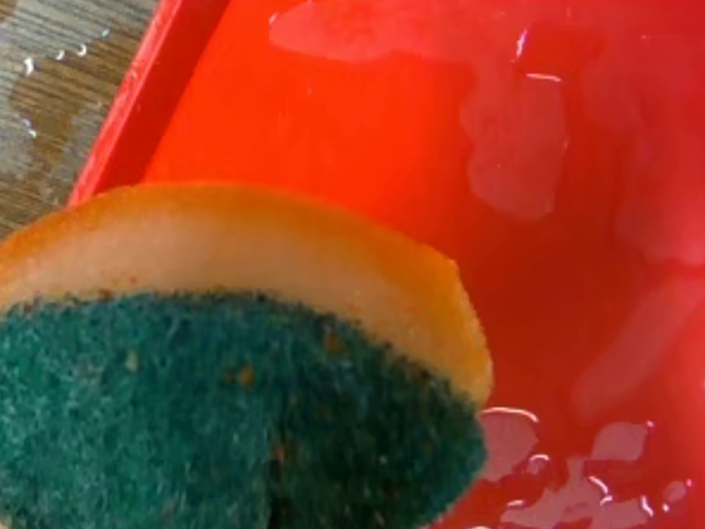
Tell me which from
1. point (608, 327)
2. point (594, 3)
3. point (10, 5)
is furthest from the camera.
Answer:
point (608, 327)

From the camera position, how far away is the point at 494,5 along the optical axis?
7.30 inches

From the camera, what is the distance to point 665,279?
212mm

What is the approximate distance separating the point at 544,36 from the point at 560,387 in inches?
3.48

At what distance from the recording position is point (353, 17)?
0.180 m

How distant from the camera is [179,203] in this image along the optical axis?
0.248 feet

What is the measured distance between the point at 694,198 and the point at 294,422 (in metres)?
0.165

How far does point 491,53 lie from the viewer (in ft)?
0.618

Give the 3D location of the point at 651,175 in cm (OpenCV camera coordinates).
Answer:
(7.0, -2.1, 20.4)

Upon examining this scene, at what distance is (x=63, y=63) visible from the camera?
0.170m

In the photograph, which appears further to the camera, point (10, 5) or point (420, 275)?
point (10, 5)

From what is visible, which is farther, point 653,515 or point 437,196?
point 653,515

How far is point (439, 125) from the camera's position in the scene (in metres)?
0.190

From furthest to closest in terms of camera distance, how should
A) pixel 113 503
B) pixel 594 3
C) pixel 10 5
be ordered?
pixel 594 3 > pixel 10 5 > pixel 113 503

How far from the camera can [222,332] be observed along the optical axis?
0.222ft

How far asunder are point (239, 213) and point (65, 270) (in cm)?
1.8

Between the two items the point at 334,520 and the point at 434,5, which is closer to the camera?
the point at 334,520

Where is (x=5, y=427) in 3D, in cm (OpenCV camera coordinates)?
(-3.4, 1.6, 7.1)

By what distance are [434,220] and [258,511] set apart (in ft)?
0.443

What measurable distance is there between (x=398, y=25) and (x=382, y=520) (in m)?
0.132

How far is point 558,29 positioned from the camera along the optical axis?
190 millimetres

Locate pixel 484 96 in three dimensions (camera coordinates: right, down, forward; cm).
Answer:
(2.9, -3.9, 19.1)
